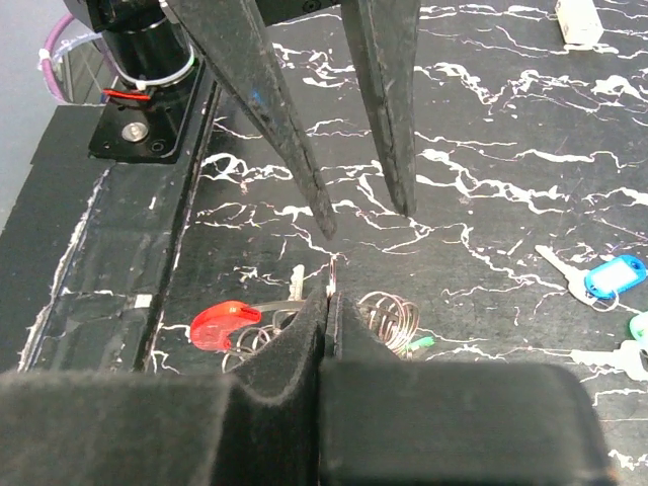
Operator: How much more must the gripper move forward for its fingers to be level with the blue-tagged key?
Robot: 9.5 centimetres
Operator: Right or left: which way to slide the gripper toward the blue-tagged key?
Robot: right
